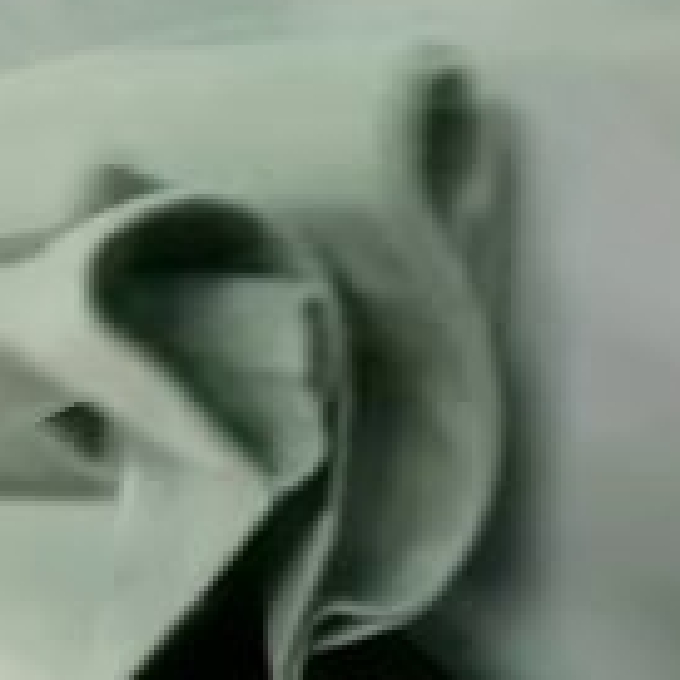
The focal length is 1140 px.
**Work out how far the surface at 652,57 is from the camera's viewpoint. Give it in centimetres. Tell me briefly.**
Somewhere near 11.6 centimeters.

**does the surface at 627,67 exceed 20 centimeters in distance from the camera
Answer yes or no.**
no

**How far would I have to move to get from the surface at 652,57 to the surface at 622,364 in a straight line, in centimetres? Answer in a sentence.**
I'd say 3.5 centimeters.

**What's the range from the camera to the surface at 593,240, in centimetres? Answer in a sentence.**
It's about 12.8 centimeters away.

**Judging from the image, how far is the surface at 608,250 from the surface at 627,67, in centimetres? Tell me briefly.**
Around 2.0 centimeters, point to point.

